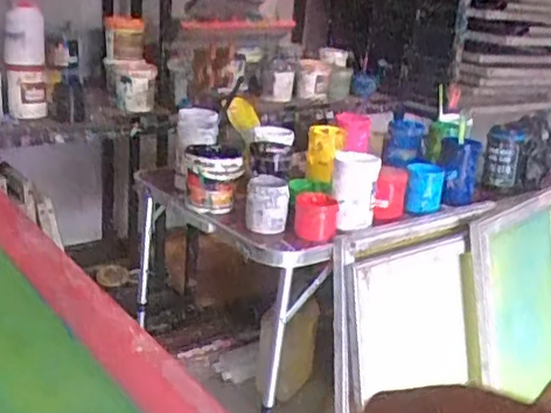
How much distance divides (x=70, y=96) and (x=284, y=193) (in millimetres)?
684

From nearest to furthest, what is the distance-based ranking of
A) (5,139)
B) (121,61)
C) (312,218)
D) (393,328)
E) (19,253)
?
(19,253), (312,218), (393,328), (5,139), (121,61)

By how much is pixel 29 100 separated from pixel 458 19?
135.7 cm

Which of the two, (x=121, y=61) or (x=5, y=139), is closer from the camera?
(x=5, y=139)

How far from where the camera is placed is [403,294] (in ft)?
4.990

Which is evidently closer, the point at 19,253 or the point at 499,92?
the point at 19,253

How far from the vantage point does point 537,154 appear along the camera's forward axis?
6.026 ft

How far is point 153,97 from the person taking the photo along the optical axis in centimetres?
224.1

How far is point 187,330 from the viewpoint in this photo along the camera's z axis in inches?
82.85

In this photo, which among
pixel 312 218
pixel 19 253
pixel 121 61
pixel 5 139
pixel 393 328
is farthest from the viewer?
pixel 121 61

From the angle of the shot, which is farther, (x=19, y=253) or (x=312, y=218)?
(x=312, y=218)

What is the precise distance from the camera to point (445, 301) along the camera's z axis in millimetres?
1630

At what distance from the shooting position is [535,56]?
2446mm

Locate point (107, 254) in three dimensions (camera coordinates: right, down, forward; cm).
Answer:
(-50.3, 14.5, 202.0)

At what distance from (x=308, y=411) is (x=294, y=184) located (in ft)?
2.183

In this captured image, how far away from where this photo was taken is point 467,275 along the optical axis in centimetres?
160.1

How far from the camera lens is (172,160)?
56.74 inches

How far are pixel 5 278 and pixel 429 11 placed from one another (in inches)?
74.09

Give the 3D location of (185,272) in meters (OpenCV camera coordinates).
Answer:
(-0.251, 0.183, 1.865)

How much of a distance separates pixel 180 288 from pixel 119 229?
0.261 metres

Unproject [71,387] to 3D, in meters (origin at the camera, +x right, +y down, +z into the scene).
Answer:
(-0.115, 0.102, 0.379)

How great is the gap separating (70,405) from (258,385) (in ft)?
5.840

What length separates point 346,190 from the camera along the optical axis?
142.2 centimetres
